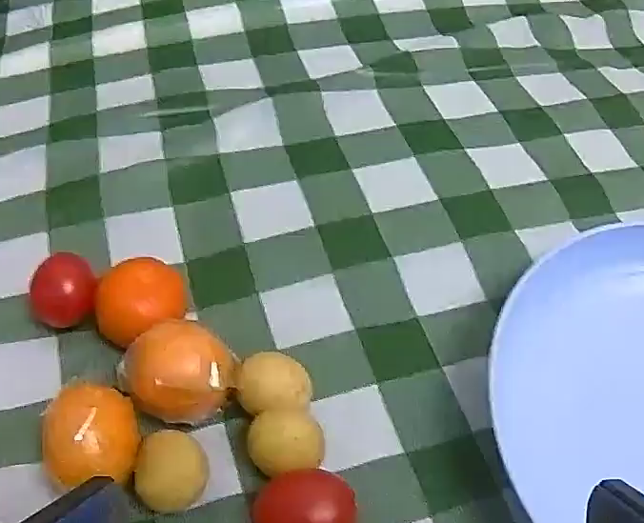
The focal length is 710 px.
If I'm looking through this camera, how far away is the spot at column 163, row 490, in inches? roughly 8.7 inches
For this image, determine the depth of the spot at column 449, row 208. (Unit: inches) roughly 12.9 inches
Please tell me whether the spot at column 465, row 495 or the spot at column 150, row 67 is farther from the camera. the spot at column 150, row 67
Using depth, how far is the spot at column 150, row 67 from the spot at column 251, row 15, in inches? roughly 3.0 inches
Which sits further from the lens, the spot at column 319, row 211 or the spot at column 251, row 15? the spot at column 251, row 15
How far from the camera would you say the spot at column 564, row 207 is, in inches? roughly 13.1 inches
